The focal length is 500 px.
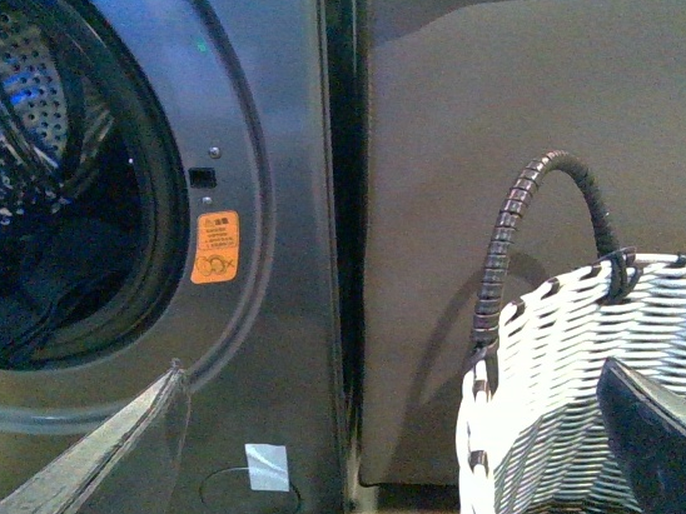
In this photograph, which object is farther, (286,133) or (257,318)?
(257,318)

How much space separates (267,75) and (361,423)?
0.337 meters

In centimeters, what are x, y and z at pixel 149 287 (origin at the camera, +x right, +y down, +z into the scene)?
(-15.3, 2.4, 39.1)

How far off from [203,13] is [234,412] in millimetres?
318

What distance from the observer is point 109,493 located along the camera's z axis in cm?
6.9

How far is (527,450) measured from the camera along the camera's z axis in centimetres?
35.1

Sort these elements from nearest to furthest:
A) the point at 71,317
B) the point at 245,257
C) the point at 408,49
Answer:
the point at 408,49
the point at 245,257
the point at 71,317

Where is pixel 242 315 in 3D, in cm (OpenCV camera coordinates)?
(-7.9, 4.6, 38.9)

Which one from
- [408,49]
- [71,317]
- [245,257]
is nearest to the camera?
[408,49]

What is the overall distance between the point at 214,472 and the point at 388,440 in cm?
17.4

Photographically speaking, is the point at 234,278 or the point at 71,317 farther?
the point at 71,317

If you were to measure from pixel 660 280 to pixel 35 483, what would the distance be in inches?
13.53

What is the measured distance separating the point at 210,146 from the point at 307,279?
0.115m

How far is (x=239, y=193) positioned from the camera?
0.340m

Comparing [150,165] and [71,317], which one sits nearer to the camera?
[150,165]

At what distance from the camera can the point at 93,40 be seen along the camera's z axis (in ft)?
0.991

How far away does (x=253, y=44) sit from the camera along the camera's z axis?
292 millimetres

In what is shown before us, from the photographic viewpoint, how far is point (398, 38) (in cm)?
30.6

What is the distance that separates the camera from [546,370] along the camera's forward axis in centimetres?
31.4

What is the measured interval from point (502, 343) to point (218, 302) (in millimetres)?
225

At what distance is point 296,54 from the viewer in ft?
0.958

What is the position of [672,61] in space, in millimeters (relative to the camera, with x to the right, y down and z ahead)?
(198, -117, 299)

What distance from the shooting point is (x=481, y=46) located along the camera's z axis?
30.3 centimetres
